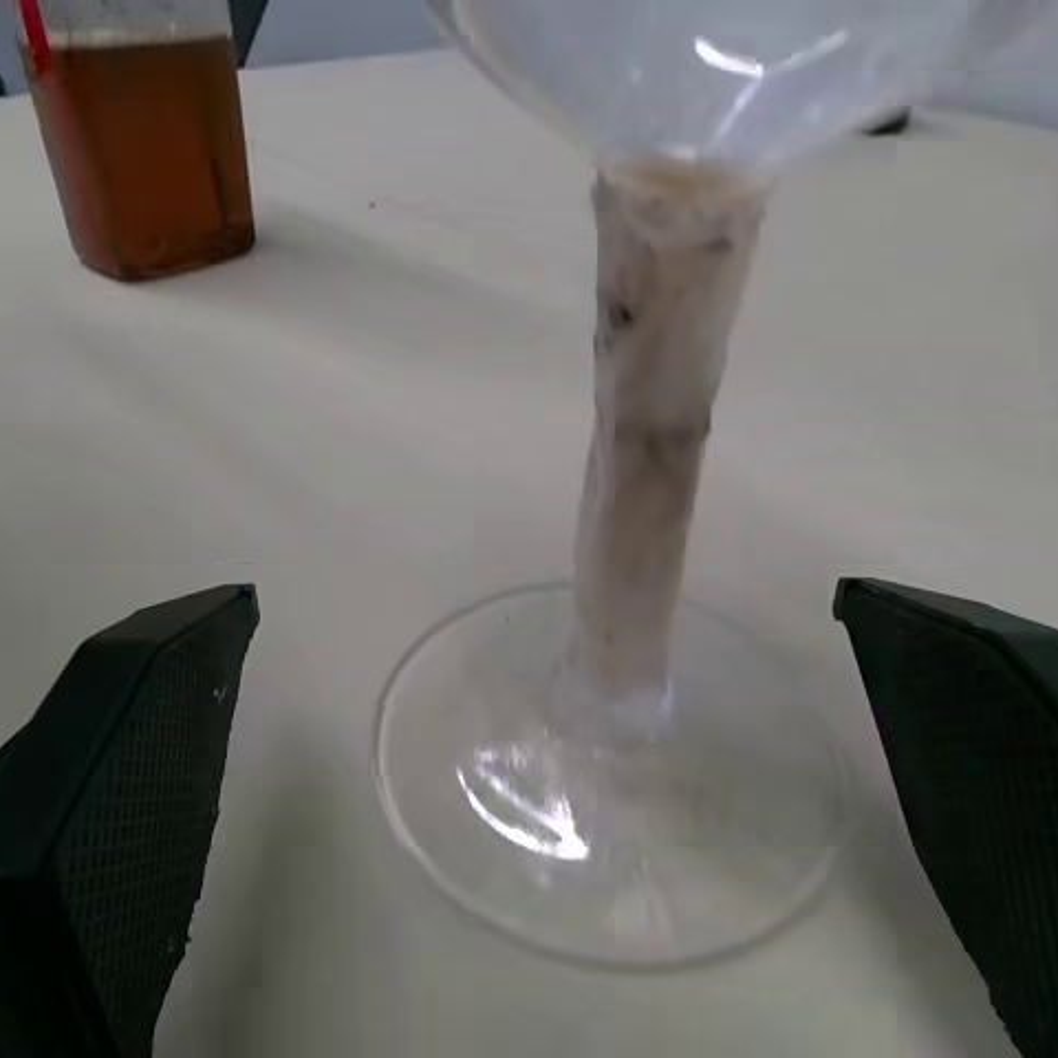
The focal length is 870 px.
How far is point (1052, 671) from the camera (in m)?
0.070
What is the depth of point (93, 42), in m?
0.257
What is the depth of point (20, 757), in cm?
6.3
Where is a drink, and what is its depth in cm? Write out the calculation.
Pixel: (137, 109)
Endpoints: (49, 161), (244, 140)
Apparent size = sqrt((244 - 49)^2 + (161 - 140)^2) = 196 px
Real size ≈ 6.6 cm
Depth = focal length * real size / apparent size = 870 * 6.6 / 196 = 29.3 cm
